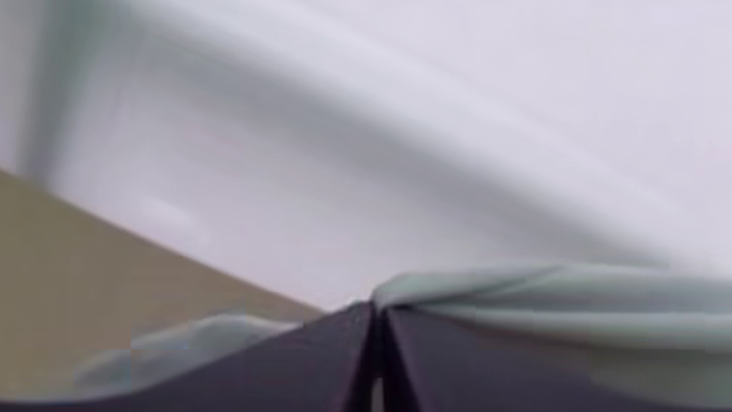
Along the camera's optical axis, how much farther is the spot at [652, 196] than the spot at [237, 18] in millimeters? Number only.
101
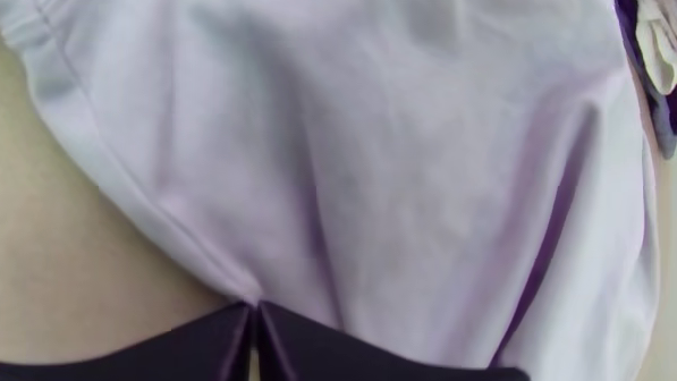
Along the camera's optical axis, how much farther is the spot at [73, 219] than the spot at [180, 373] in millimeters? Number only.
43
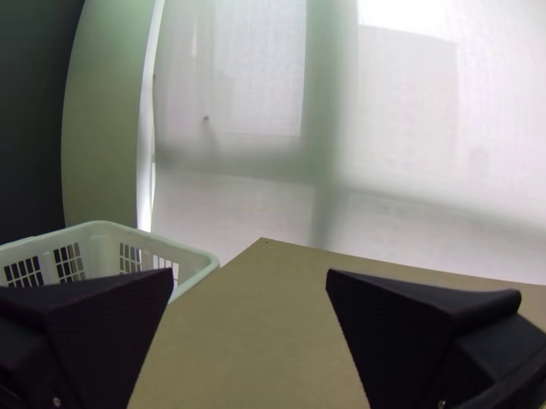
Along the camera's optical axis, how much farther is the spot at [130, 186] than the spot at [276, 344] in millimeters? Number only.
497
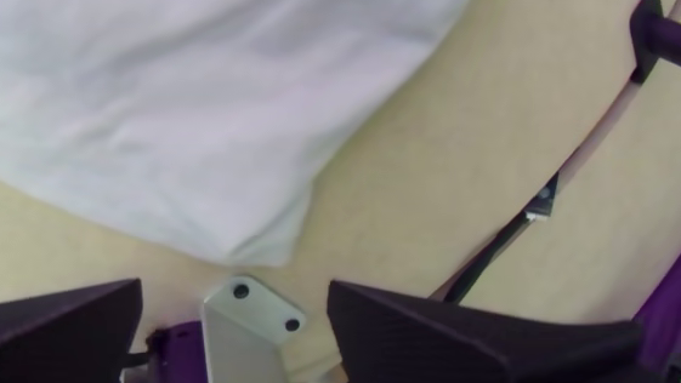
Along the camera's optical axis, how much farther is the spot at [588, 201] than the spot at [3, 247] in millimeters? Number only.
130
